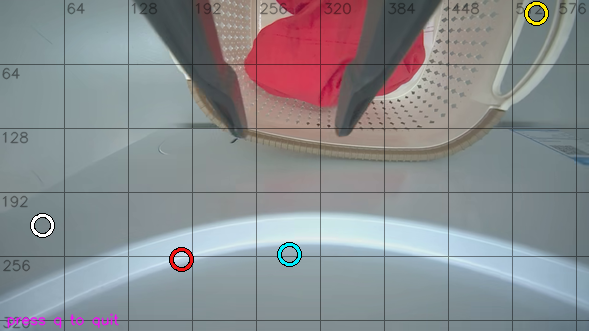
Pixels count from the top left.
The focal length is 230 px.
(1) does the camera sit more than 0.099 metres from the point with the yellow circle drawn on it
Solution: Yes
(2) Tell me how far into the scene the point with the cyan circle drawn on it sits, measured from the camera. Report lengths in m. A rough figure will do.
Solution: 0.16
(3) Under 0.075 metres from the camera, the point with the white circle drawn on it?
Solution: No
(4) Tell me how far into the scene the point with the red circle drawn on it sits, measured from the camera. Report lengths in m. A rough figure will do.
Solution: 0.15
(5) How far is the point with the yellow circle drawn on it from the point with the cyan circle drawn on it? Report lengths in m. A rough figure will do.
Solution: 0.31
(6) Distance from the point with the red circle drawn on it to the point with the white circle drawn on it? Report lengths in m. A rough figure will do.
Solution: 0.13
